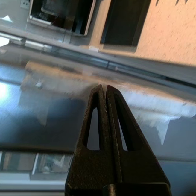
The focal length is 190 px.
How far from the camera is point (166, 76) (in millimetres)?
936

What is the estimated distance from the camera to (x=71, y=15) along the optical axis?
35.68 inches

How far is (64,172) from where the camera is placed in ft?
2.951

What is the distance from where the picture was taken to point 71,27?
0.923 meters

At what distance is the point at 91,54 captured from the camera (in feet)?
2.561

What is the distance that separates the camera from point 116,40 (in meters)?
0.667
